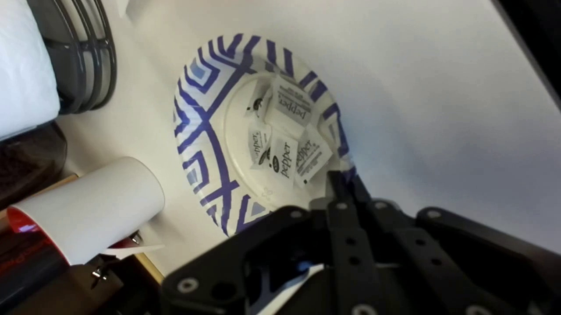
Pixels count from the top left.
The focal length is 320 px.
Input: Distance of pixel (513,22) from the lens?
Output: 14cm
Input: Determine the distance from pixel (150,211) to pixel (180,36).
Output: 18cm
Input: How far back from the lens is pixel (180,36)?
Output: 23cm
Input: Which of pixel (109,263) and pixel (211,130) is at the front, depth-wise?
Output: pixel (211,130)
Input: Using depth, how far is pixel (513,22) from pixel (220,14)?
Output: 16cm
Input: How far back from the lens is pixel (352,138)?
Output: 20cm
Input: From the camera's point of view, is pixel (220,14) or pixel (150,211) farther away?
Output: pixel (150,211)
